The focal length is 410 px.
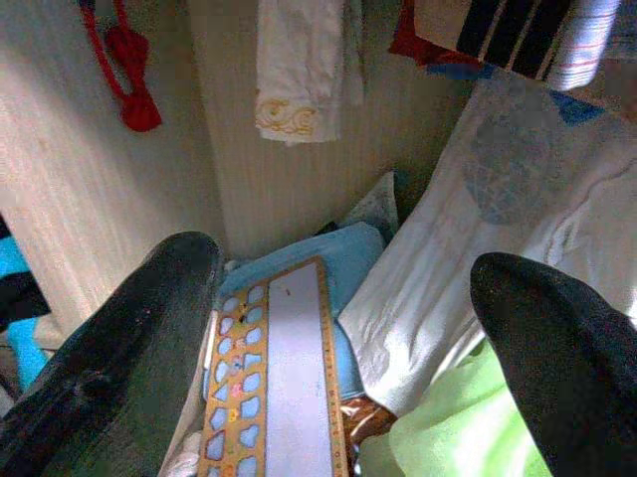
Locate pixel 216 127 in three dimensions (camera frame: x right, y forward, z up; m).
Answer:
(-0.155, 0.597, 0.167)

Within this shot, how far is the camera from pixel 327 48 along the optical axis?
373mm

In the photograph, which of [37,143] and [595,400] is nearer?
[595,400]

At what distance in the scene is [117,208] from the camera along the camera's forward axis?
0.399m

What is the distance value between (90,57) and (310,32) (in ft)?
0.633

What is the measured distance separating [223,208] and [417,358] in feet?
1.304

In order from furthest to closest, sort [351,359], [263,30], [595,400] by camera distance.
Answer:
1. [351,359]
2. [263,30]
3. [595,400]

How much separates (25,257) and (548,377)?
0.370 m

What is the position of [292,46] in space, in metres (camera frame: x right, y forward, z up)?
(-0.027, 0.373, 0.180)

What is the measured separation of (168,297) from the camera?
7.2 centimetres

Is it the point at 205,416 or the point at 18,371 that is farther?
the point at 205,416

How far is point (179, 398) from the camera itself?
8.1 cm

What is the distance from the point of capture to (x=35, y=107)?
11.81 inches

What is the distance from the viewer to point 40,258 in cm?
32.1

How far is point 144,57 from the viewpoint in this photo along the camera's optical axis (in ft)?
1.350

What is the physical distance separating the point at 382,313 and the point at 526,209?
0.697 ft

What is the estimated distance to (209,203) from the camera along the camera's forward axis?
62.9cm

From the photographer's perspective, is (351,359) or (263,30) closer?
(263,30)

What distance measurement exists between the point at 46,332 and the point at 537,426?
0.424 meters

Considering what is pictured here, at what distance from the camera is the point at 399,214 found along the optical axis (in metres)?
0.624

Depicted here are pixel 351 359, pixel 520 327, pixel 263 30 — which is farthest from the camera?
pixel 351 359

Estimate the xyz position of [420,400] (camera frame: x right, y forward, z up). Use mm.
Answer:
(103, 421, -167)

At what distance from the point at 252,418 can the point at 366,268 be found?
0.798 ft
